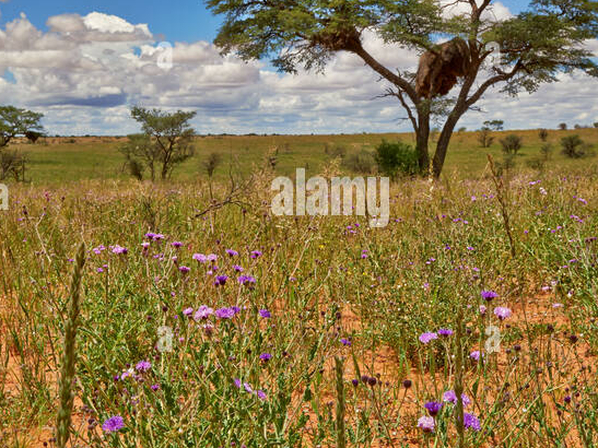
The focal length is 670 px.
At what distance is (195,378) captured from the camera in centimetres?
225

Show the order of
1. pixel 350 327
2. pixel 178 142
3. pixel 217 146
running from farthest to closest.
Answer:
pixel 217 146 → pixel 178 142 → pixel 350 327

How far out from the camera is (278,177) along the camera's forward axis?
23.4ft

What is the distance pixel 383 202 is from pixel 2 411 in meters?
4.88

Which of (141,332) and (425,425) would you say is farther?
(141,332)

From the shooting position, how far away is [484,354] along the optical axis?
9.23 feet

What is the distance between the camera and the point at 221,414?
2.18 meters

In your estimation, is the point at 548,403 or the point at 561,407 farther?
the point at 548,403

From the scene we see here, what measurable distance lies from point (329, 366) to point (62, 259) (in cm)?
216

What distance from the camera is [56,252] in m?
5.04

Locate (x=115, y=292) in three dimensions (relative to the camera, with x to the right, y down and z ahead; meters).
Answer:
(-0.91, 0.35, 3.40)

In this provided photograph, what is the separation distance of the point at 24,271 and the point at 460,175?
33.6ft

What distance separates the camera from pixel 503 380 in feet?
9.77

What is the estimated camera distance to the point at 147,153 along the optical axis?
3157 cm

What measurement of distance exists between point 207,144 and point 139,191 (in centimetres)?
3923

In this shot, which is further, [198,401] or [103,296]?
[103,296]

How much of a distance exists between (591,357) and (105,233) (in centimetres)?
362

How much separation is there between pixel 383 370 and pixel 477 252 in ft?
5.56

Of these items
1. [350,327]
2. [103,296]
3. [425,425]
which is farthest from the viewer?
[350,327]

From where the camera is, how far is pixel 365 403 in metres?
2.84

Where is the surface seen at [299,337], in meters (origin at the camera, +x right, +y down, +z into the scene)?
(0.00, 0.39, 2.29)

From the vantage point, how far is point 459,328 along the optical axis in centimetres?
138

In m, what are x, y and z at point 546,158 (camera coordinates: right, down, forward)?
(14.26, -3.70, 38.02)
